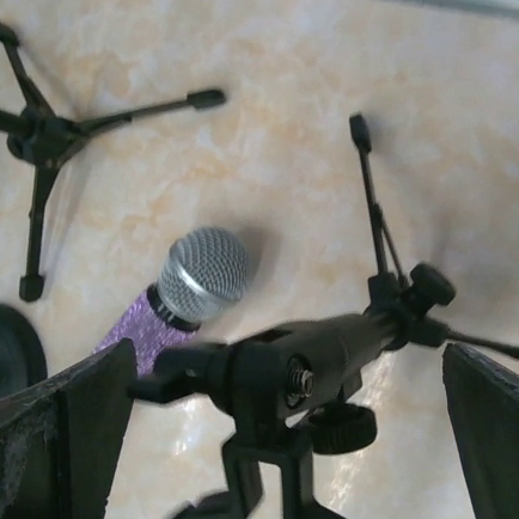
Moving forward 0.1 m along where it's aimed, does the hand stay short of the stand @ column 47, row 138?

yep

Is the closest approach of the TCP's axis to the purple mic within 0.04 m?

nope

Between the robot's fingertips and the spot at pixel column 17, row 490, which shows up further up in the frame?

the robot's fingertips

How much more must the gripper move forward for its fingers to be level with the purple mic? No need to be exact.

around 0.10 m

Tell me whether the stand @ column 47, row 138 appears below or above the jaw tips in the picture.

above

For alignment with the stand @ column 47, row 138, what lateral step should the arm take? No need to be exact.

0.16 m left

